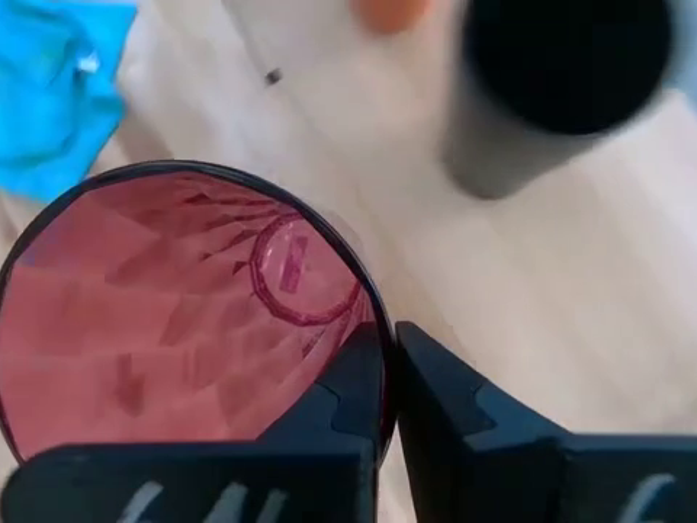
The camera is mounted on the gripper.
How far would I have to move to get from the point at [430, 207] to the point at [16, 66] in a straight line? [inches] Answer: Straight line: 18.0 inches.
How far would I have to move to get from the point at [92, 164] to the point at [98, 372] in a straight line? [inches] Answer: Straight line: 16.2 inches.
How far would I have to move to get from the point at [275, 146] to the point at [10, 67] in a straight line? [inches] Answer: Straight line: 11.2 inches.
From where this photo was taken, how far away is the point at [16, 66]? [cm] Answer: That's 47.2 centimetres.
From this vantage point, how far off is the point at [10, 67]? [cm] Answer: I'd estimate 47.3 centimetres.
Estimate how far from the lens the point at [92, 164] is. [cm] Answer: The camera is 47.2 centimetres from the point at [92, 164].
